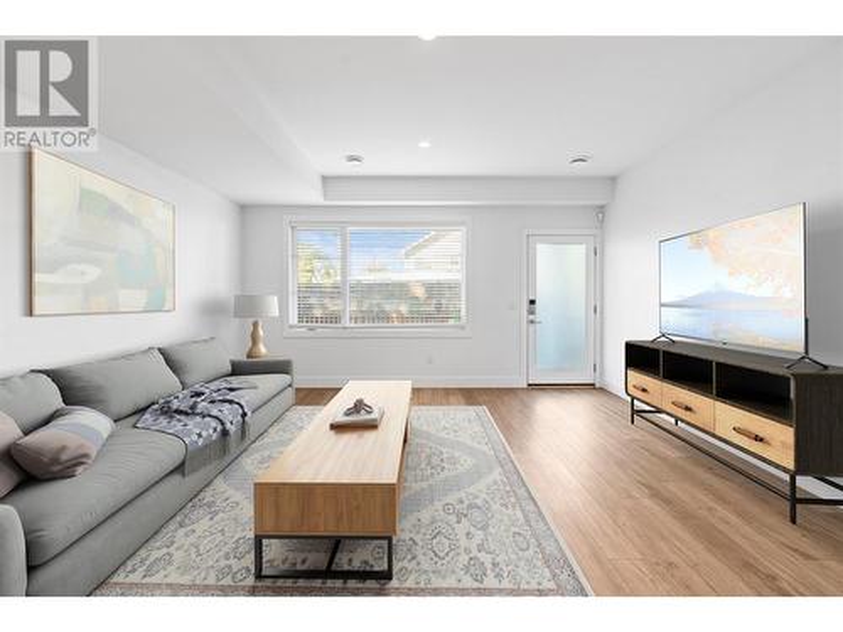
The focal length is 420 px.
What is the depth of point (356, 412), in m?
2.42
